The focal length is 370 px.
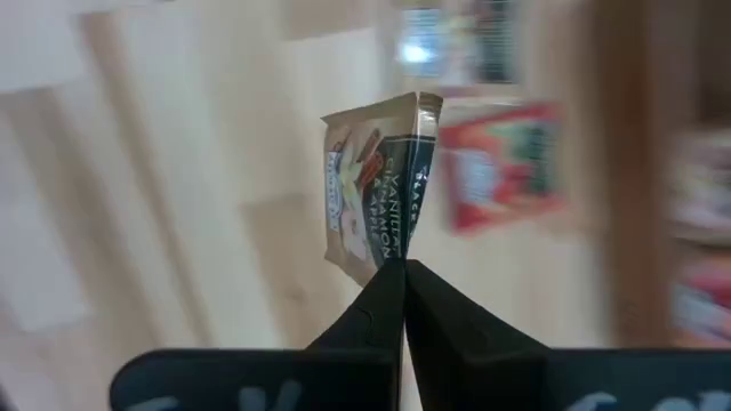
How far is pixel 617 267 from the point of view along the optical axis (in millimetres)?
247

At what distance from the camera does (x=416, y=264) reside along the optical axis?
4.10 inches

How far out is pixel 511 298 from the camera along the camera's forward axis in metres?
0.23

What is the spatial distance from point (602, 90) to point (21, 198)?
30.4 cm

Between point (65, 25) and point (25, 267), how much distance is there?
0.11 metres

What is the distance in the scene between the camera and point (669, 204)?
22.1cm

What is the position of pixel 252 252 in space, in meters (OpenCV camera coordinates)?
(-0.059, 0.023, 0.193)

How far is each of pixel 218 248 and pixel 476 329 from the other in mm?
156

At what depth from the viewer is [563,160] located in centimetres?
21.8

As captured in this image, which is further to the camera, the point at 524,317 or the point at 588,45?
the point at 524,317

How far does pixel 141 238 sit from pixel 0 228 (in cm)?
5.8

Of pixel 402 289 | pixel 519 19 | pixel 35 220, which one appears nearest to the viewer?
pixel 402 289

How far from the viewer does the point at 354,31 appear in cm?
18.0

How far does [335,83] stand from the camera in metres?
0.18

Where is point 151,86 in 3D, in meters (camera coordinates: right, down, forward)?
(-0.098, -0.055, 0.167)

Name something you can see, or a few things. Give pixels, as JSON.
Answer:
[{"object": "pale sachet", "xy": [377, 188]}]

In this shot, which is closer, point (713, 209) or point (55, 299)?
point (55, 299)

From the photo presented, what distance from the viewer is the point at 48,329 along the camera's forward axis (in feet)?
0.59
